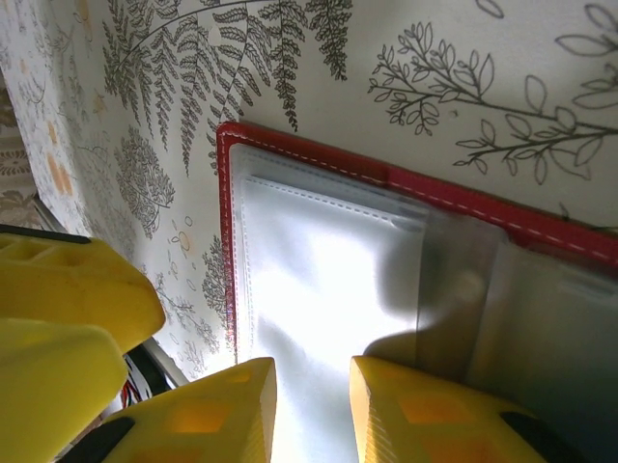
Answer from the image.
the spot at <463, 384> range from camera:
3.0 inches
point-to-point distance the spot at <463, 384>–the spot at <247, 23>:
3.9 inches
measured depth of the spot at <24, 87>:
13.3 inches
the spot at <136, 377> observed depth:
11.1 inches
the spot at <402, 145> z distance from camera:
2.9 inches
